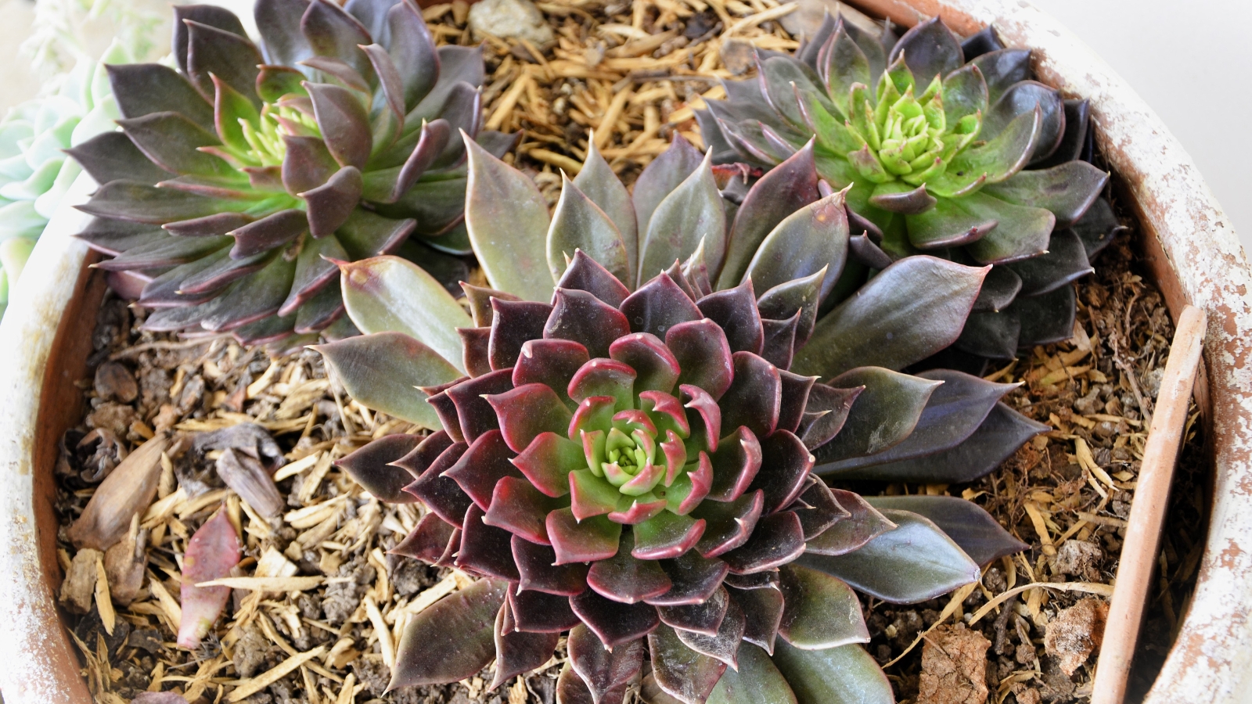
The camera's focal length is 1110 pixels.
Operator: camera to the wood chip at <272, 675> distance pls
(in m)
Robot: The camera is 0.274 meters from the wood chip at <272, 675>.
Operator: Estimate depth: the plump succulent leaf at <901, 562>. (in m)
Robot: I'd say 0.237 meters.
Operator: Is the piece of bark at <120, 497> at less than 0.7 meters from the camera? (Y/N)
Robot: Y
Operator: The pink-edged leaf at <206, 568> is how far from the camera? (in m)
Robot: 0.288 meters, roughly.
